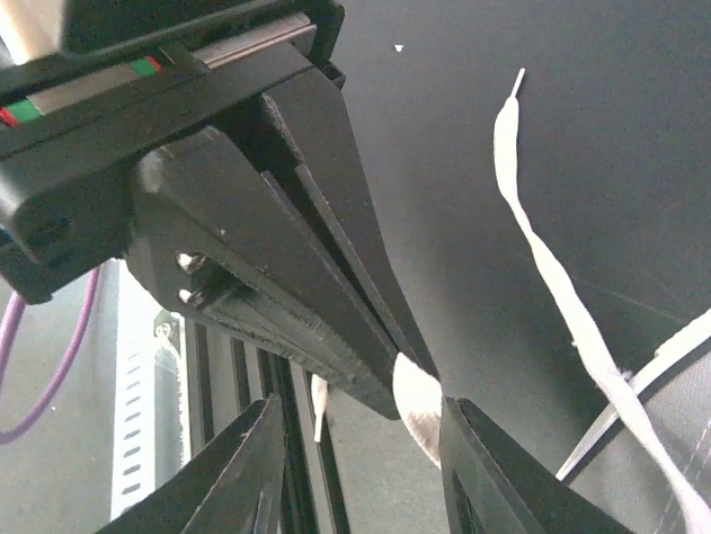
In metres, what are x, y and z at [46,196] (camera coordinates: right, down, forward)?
(-0.050, -0.011, 0.070)

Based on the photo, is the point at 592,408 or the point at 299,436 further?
the point at 299,436

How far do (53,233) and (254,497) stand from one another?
0.06 meters

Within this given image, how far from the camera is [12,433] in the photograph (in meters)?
0.36

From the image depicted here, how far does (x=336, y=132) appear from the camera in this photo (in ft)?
0.33

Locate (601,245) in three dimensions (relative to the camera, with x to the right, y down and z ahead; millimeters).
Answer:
(103, -9, 185)

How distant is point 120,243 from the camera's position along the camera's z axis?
0.385ft

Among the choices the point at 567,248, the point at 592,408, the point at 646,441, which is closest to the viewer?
the point at 646,441

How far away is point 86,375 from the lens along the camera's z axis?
0.33 m

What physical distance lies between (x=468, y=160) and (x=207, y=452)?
20.1cm

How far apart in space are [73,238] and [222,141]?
0.03 meters

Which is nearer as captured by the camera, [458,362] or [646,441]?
[646,441]

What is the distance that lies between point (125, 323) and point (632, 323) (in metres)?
0.32

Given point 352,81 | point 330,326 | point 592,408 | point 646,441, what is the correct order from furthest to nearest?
point 352,81, point 592,408, point 646,441, point 330,326

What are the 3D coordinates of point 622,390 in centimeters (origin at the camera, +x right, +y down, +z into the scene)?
(8.9, 4.1, 14.6)

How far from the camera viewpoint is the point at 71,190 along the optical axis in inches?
2.89

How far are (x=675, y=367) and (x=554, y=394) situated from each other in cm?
4.6

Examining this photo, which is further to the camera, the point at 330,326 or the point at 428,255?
the point at 428,255

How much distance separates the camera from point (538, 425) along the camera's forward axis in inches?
6.82

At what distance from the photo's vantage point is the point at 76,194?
7.5 cm

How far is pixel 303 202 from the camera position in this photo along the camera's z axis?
0.334 feet

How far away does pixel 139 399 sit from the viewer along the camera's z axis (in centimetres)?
29.2

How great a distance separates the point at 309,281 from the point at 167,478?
0.23 meters
